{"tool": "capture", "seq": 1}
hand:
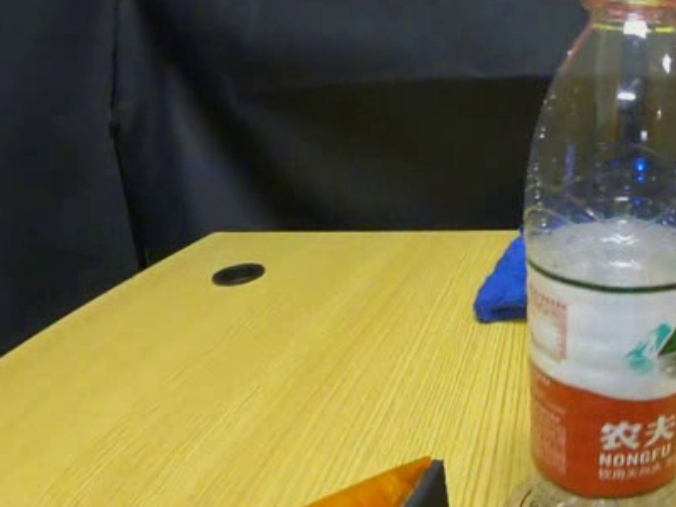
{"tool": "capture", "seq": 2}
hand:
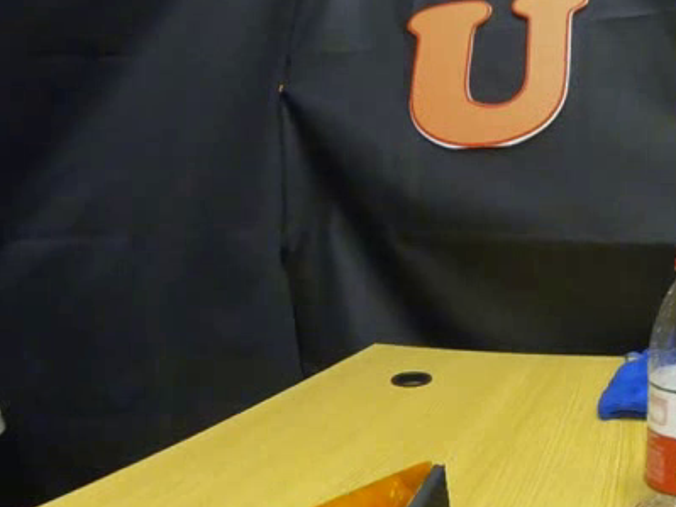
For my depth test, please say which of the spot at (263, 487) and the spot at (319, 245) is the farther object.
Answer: spot at (319, 245)
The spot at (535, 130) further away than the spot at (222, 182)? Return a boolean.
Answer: false
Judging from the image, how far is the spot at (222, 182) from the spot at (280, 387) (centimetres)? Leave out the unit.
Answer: 38.3
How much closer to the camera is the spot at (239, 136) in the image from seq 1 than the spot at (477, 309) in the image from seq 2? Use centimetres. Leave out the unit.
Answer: 9.7
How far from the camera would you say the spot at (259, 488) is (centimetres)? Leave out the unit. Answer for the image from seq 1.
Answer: 21.7
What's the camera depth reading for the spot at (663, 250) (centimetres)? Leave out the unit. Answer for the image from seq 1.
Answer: 11.2
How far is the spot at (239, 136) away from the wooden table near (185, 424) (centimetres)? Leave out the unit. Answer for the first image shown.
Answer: 44.3
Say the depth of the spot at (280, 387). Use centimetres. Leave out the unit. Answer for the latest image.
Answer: 90.7
